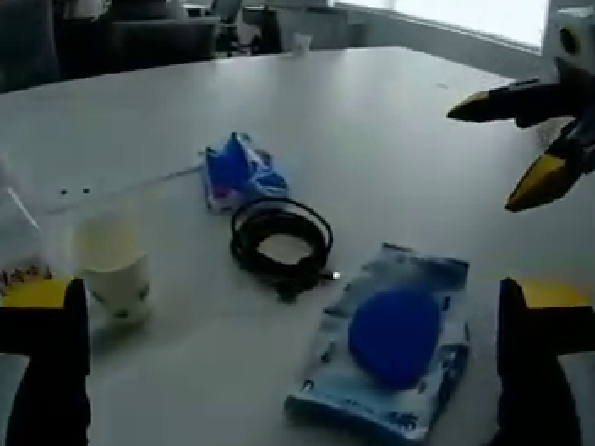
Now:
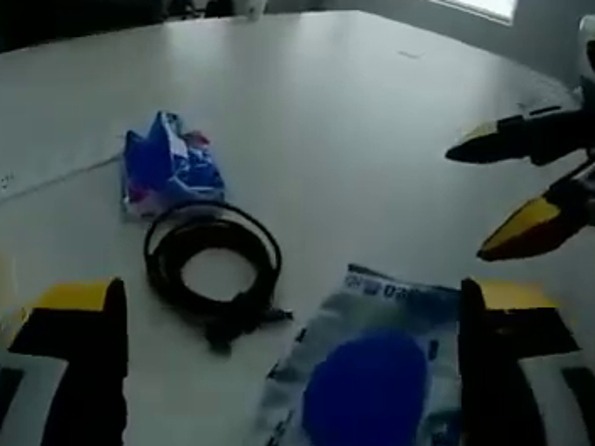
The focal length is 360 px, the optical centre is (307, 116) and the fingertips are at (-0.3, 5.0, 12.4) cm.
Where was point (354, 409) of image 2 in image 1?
[385, 337]
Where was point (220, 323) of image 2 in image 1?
[288, 283]
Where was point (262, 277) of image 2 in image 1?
[318, 252]
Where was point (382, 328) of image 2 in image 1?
[407, 285]
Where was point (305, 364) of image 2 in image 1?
[350, 305]
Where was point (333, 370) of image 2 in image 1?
[371, 311]
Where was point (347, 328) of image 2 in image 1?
[380, 283]
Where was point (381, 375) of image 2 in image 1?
[405, 316]
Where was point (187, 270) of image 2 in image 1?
[261, 248]
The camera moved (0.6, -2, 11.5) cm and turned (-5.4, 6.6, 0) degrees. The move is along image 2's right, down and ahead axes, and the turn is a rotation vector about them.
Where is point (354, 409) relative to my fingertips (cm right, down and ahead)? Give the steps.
Match in image 1: (385, 337)
Lens distortion: too large to triangulate
Depth by eye ≈ 17.0 cm
Right of the camera ≈ 2.9 cm
Down from the camera ≈ 18.6 cm
Offset = (right, down, depth) − fingertips = (2.9, 18.6, 17.0) − (-0.3, 5.0, 12.4) = (3.2, 13.6, 4.6) cm
Would the fingertips close on that exact spot? no
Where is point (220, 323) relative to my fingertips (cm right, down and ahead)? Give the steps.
Match in image 1: (288, 283)
Lens distortion: too large to triangulate
Depth by eye ≈ 22.5 cm
Right of the camera ≈ -6.3 cm
Down from the camera ≈ 15.1 cm
Offset = (right, down, depth) − fingertips = (-6.3, 15.1, 22.5) − (-0.3, 5.0, 12.4) = (-6.0, 10.1, 10.1) cm
Would the fingertips close on that exact spot? no
